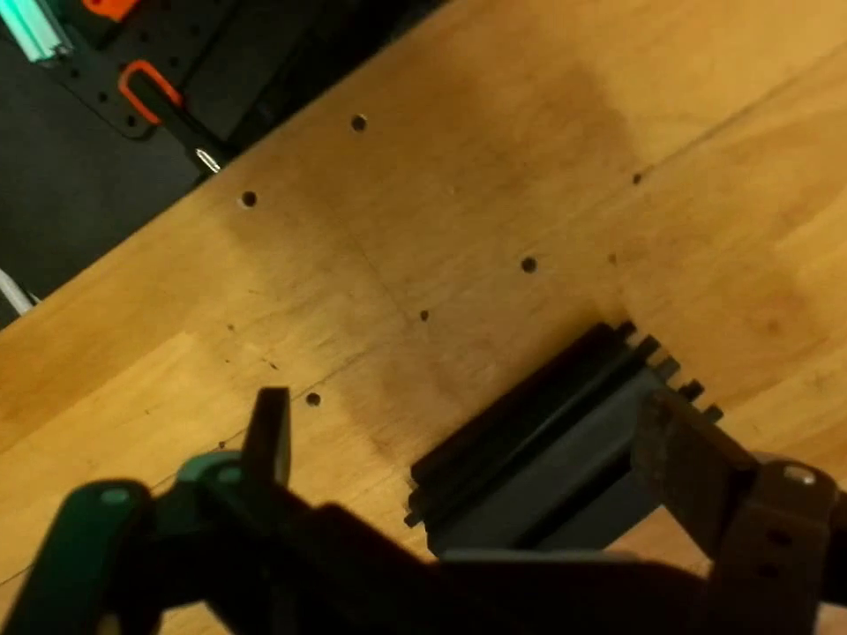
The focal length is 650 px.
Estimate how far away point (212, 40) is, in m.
0.451
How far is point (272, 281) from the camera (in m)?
0.408
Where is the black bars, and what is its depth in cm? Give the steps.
Location: (525, 467)
Edge pixels: (505, 394), (614, 539)
Size in pixels = √((614 − 505)² + (539 − 394)²) = 181 px
True size ≈ 11.0 cm
Depth = focal length × true size ÷ size in pixels = 650 × 11.0 ÷ 181 = 39.5 cm
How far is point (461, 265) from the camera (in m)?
0.396
